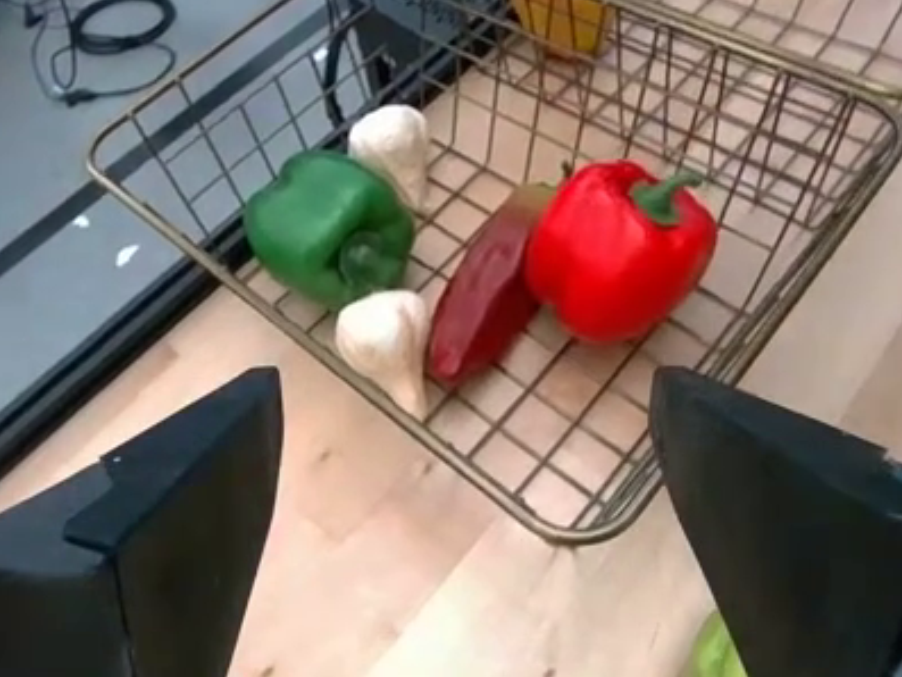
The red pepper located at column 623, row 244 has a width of 74 mm.
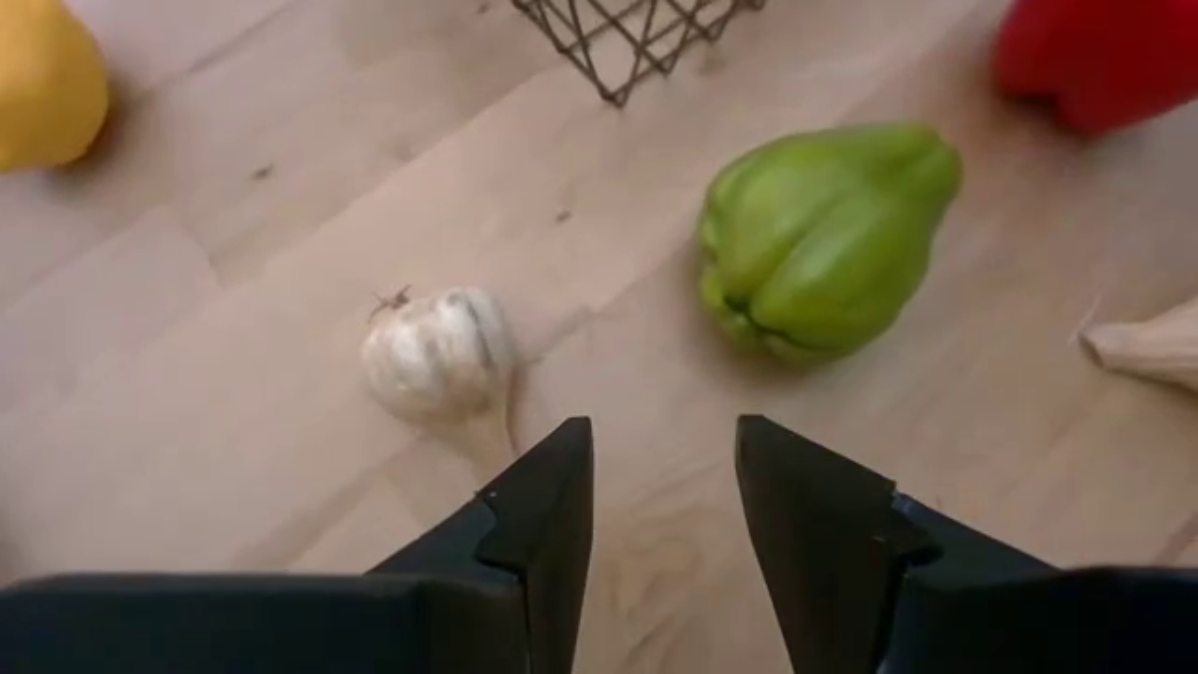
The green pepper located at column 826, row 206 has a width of 67 mm.
